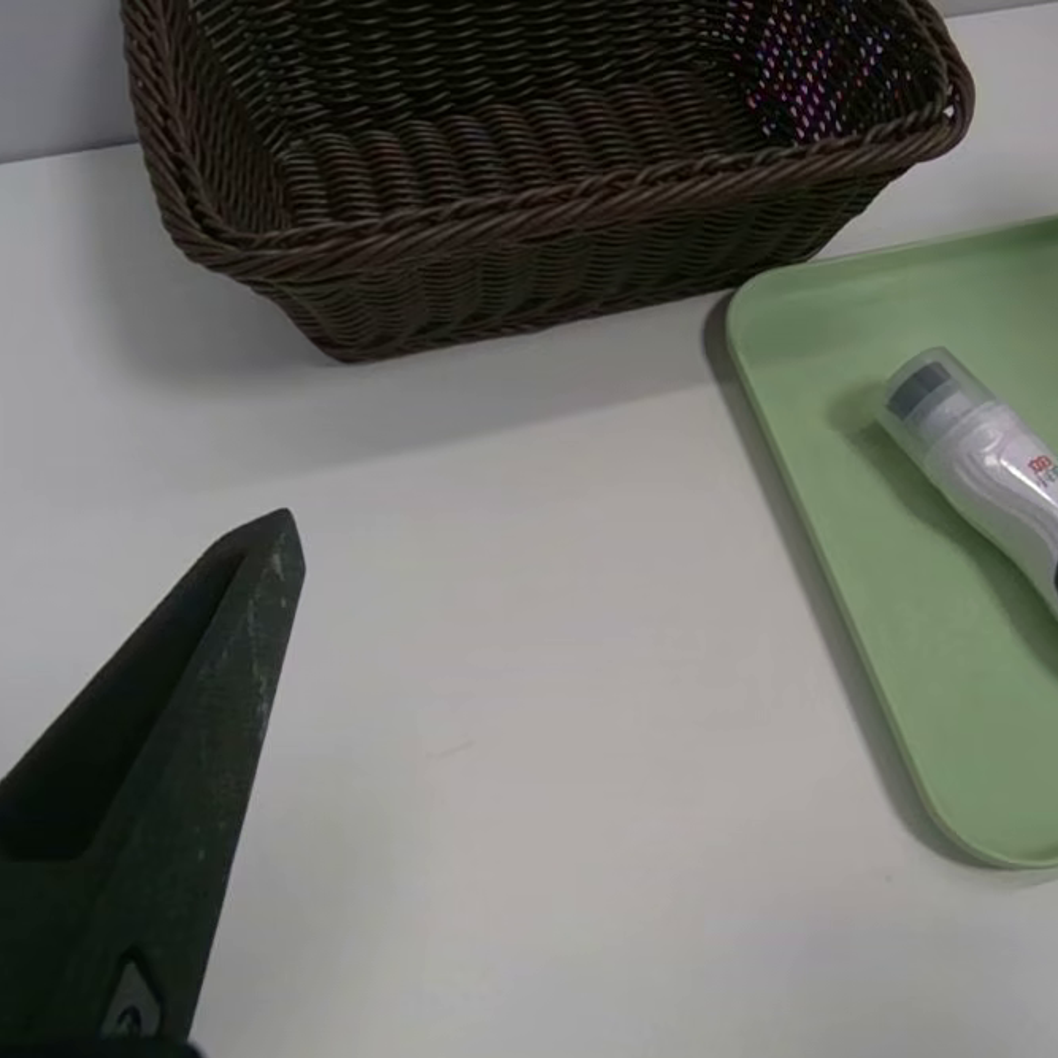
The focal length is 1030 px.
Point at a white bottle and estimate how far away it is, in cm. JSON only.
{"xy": [958, 430], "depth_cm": 38.3}
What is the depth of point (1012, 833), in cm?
34.6
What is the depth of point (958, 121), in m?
0.372
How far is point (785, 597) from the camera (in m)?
0.388
